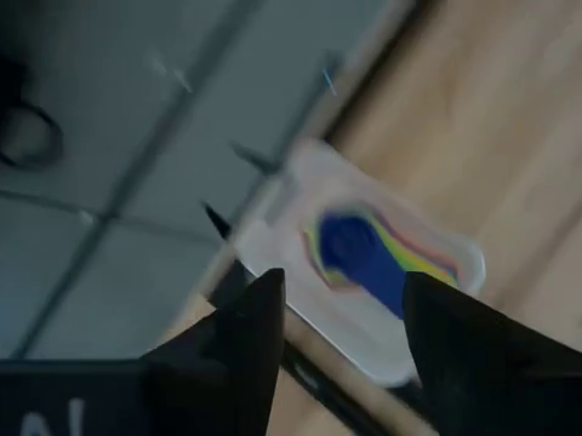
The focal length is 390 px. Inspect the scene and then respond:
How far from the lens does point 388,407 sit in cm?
38.0

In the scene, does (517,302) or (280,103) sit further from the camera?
(280,103)

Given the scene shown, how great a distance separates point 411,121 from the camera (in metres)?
0.406

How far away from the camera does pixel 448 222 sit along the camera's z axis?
1.246 ft

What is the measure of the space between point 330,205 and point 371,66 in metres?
0.180

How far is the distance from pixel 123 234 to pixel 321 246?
5.041 ft

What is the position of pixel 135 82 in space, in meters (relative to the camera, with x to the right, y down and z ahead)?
(-0.687, -0.599, 1.777)

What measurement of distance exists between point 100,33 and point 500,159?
204.8 cm

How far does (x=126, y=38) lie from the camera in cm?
182.9

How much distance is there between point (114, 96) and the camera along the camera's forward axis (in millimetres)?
1811

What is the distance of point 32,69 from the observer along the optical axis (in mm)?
2025

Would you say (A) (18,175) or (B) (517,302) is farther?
(A) (18,175)

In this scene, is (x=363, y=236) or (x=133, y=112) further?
(x=133, y=112)

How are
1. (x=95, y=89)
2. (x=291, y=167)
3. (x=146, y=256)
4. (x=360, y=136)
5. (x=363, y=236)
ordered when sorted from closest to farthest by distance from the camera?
(x=363, y=236), (x=291, y=167), (x=360, y=136), (x=146, y=256), (x=95, y=89)

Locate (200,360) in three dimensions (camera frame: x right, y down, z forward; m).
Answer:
(-0.014, 0.022, 0.060)

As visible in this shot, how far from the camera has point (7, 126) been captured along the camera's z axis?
203.8cm

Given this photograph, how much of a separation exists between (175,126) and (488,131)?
1.486 meters

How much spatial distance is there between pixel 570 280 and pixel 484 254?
0.245 ft

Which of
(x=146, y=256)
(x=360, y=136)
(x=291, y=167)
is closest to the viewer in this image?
(x=291, y=167)

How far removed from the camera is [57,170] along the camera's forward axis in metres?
1.883

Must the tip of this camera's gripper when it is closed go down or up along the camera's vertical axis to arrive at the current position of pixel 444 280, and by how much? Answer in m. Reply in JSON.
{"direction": "down", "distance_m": 0.031}

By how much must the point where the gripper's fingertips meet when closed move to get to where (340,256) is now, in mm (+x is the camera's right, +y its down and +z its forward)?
(26, 13, 232)

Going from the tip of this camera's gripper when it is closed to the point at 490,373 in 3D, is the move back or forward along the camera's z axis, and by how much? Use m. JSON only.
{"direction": "back", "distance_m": 0.047}

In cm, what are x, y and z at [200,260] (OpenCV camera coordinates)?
(-34.7, 16.7, 154.2)

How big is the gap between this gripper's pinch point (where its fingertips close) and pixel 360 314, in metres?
0.229

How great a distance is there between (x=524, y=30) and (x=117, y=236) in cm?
166.7

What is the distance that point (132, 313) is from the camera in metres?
1.628
